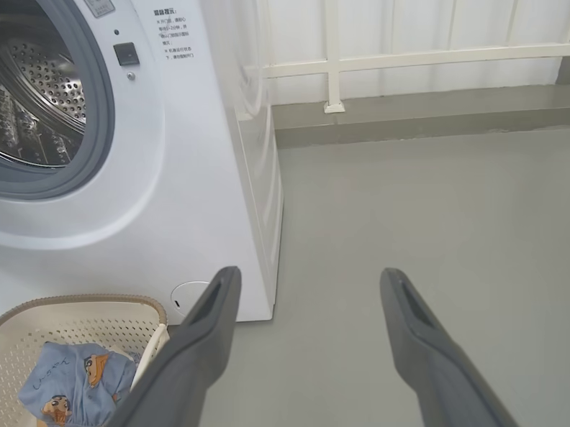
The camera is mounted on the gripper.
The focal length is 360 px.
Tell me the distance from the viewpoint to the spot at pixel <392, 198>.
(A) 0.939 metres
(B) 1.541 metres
(A)
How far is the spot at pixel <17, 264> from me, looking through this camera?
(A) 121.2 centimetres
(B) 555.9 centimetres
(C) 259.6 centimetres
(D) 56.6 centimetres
(D)
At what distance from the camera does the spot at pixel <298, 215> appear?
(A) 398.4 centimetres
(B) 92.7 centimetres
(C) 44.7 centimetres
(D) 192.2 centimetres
(B)
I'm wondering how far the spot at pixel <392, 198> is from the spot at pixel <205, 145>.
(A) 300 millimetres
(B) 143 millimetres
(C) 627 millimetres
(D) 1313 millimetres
(C)
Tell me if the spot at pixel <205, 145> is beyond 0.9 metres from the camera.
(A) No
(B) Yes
(A)
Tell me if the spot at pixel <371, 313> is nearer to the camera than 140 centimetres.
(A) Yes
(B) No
(A)
